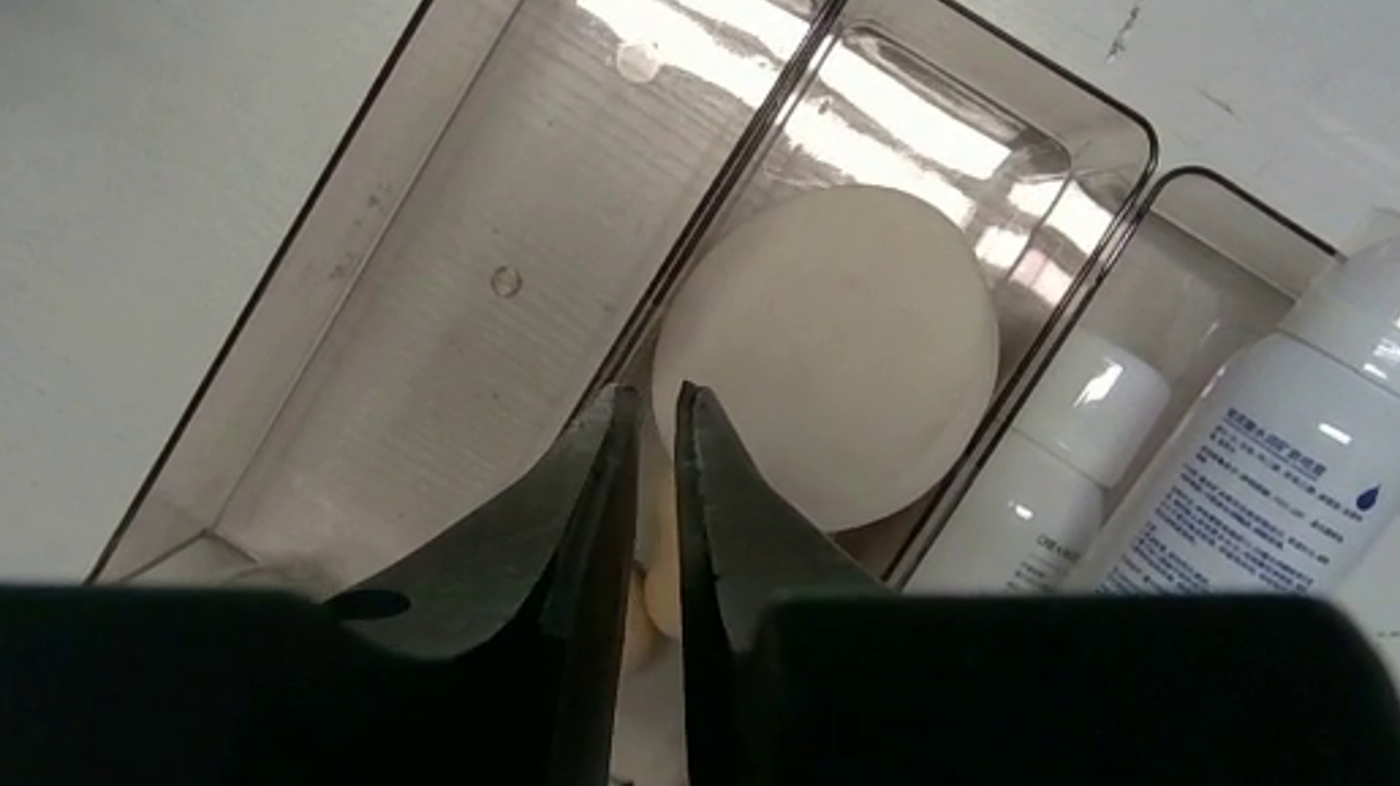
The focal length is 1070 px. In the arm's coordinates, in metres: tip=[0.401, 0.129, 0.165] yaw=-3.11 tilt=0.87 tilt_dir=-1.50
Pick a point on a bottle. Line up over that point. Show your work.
Bottle: pixel (1295, 455)
Going straight down, the gripper lands at: (698, 348)
Offset right in the picture ≈ 0.120 m
Offset up in the picture ≈ -0.015 m
Picture right, in the arm's axes = (cos(yaw), sin(yaw)) = (cos(-3.11), sin(-3.11)) = (-1.000, -0.032)
Picture up, in the arm's axes = (-sin(yaw), cos(yaw)) = (0.032, -1.000)
Move = offset right × picture right + offset up × picture up = 0.120 × (-1.000, -0.032) + (-0.015) × (0.032, -1.000) = (-0.120, 0.011) m
Goal = tip + move = (0.401, 0.129) + (-0.120, 0.011) = (0.281, 0.140) m
Length of the move = √((-0.120)² + 0.011²) = 0.121 m
Lined up before moving (within 0.02 m)? 0.121 ≥ 0.02, so no
